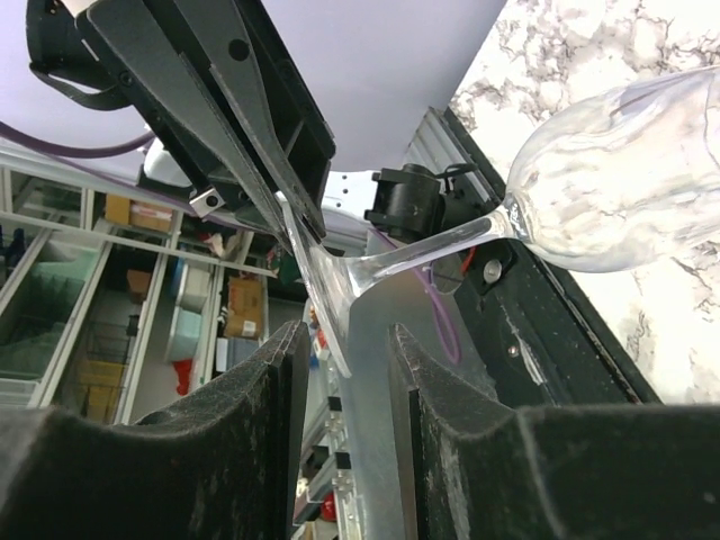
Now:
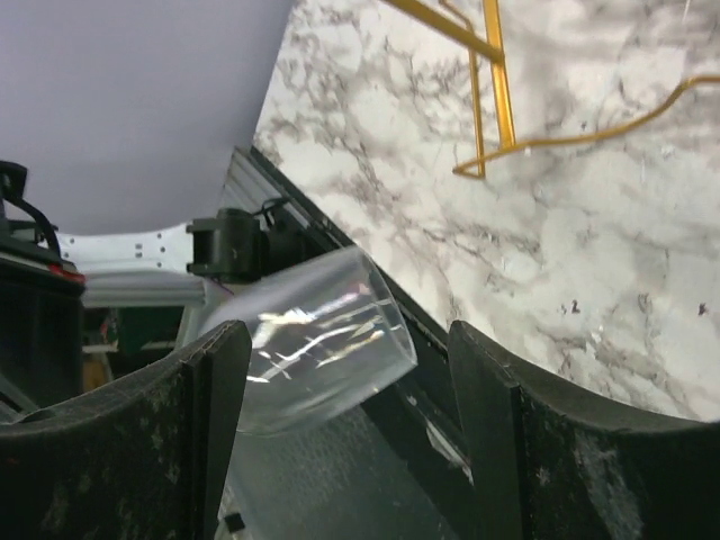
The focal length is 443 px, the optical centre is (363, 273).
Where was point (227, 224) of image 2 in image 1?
[412, 180]
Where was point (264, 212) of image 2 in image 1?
[446, 176]
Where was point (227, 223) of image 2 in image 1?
[413, 179]
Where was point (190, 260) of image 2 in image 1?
[370, 207]
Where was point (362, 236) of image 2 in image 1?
hidden
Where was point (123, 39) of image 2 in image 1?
out of view
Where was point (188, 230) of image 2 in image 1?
[374, 177]
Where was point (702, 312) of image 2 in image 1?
out of view
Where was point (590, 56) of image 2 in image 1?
out of view
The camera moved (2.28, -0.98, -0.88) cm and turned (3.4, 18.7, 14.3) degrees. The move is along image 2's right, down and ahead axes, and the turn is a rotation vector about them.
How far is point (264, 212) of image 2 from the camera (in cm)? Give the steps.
Match in image 1: (446, 176)
Lens distortion: small
Corrected for the turn = (446, 176) rotated by (-3.4, -18.7, -14.3) degrees = (278, 204)
Disparity in x = 278 - 264 = 14 px
Pixels from centre = 278 - 363 = -85 px
Depth = (focal length * move right - pixels from centre * move ahead) / disparity = (443 * 2.28 - (-85) * (-0.88)) / 14 = (1010.04 - 74.8) / 14 = 935.24 / 14 = 66.8 cm
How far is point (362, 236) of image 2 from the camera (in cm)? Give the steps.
Match in image 1: hidden, so can't triangulate
Depth ≈ 52.1 cm
